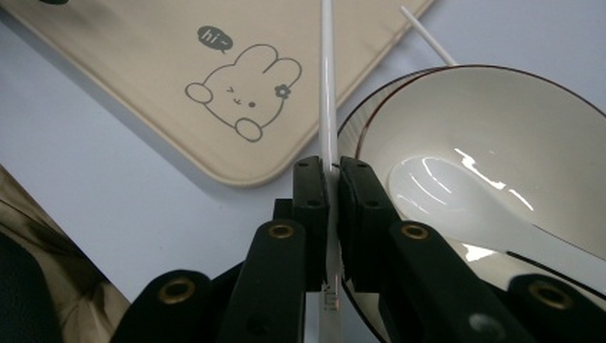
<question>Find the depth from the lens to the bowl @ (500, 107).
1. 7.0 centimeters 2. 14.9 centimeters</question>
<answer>2</answer>
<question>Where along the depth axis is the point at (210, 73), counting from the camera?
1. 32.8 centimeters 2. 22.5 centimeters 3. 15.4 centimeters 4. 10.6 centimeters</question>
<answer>2</answer>
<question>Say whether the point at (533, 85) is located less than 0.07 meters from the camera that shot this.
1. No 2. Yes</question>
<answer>1</answer>
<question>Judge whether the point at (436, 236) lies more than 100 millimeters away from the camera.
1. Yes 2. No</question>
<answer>2</answer>
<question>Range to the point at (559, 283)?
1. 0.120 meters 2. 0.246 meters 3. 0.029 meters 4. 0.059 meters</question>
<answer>4</answer>
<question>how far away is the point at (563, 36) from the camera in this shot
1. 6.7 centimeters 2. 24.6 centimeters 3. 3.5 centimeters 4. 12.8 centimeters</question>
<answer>2</answer>
